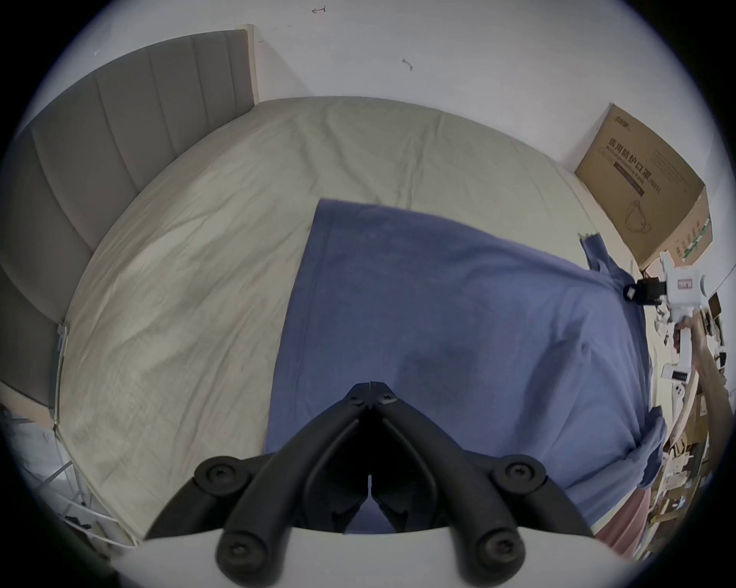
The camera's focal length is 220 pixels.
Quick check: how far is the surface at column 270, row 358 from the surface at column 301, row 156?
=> The distance is about 30.5 cm.
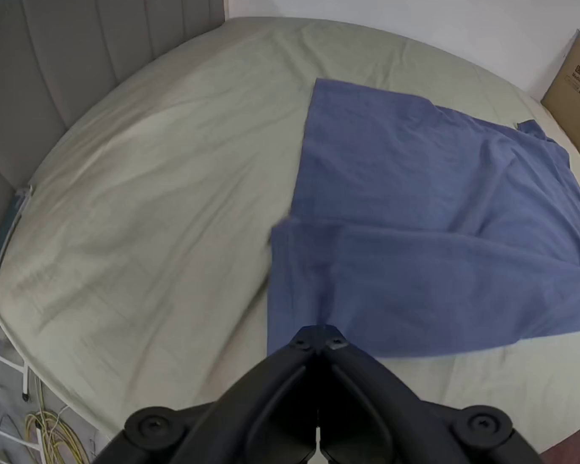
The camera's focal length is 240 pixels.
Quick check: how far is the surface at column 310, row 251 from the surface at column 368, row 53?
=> The distance is about 55.0 cm.
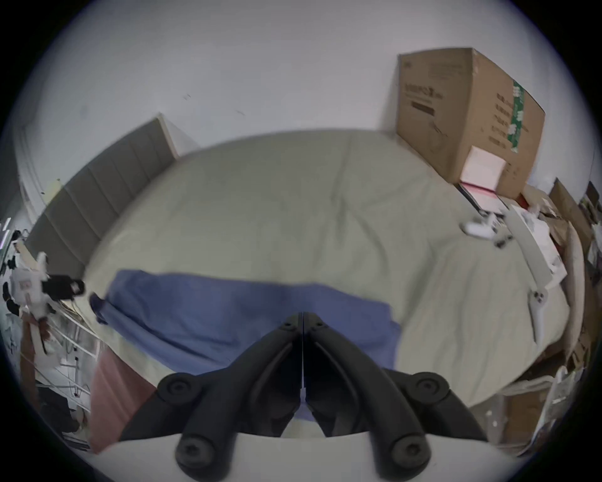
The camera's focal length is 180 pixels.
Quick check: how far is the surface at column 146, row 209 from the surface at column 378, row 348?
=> The distance is about 86.9 cm.
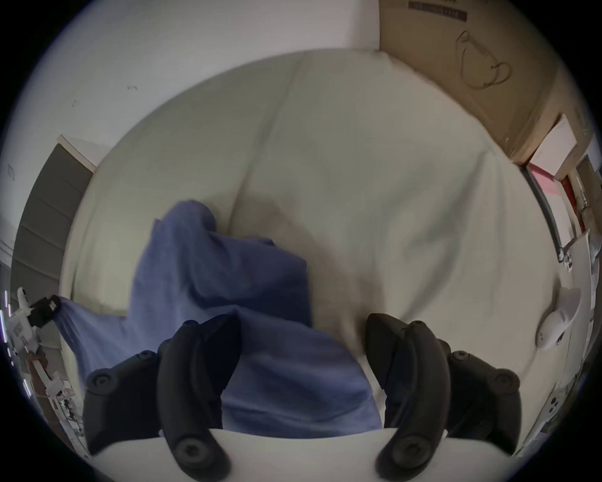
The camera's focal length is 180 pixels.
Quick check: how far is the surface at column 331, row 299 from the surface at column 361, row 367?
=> The distance is about 5.1 cm.
